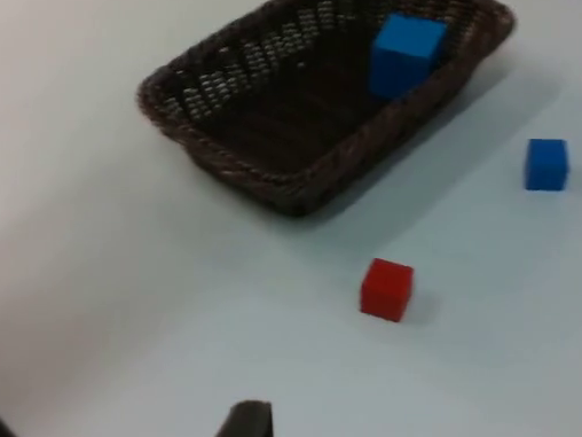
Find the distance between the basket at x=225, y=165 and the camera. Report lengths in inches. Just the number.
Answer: 19.8
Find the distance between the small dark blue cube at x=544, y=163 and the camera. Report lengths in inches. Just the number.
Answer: 20.8
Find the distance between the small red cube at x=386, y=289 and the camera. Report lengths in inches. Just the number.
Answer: 17.7
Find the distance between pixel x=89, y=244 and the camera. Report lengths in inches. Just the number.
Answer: 21.4
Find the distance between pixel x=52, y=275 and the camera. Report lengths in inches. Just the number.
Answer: 20.6
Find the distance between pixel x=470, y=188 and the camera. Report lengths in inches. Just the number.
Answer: 21.8
